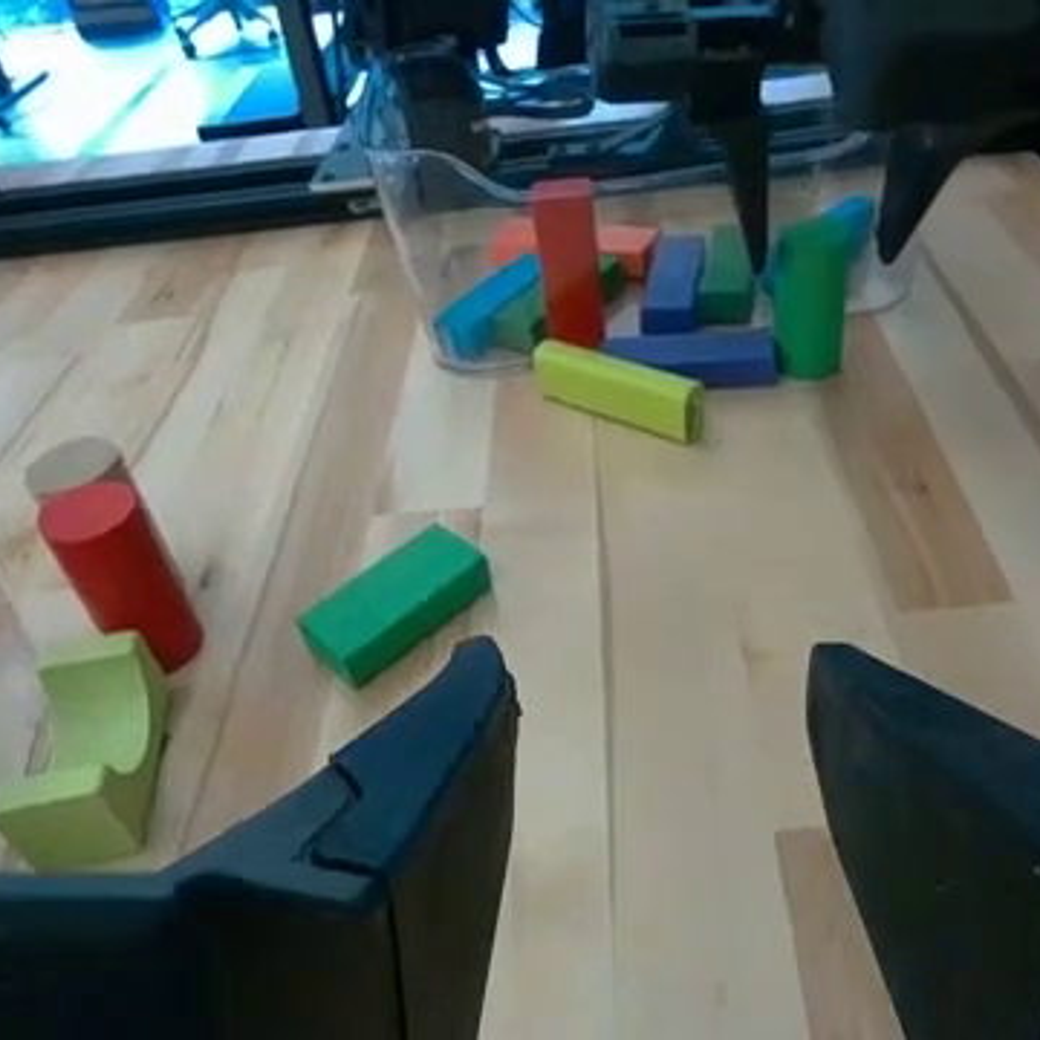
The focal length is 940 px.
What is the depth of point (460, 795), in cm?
7.4
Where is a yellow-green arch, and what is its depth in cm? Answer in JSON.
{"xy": [76, 778], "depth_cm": 24.7}
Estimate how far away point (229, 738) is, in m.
0.29
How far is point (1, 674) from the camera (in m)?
0.32
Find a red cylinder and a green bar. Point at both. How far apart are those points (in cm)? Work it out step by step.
Red cylinder: pixel (117, 567), depth ≈ 28.5 cm
Green bar: pixel (391, 602), depth ≈ 30.6 cm
Offset in the image plane ≈ 8.1 cm
Depth offset = 30.6 − 28.5 = 2.1 cm
Straight-line distance = √(offset in the image plane² + depth offset²) = √(8.1² + 2.1²) = 8.4 cm
